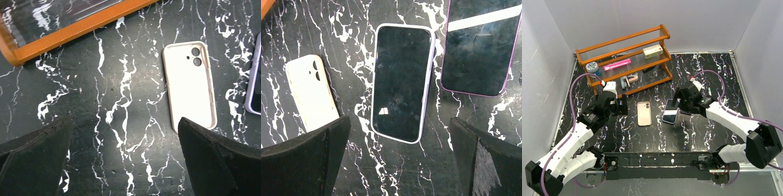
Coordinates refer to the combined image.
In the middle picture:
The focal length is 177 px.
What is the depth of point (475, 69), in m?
0.195
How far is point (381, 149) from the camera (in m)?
0.278
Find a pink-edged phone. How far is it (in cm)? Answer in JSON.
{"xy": [479, 45], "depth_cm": 18.7}
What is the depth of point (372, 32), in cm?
23.3
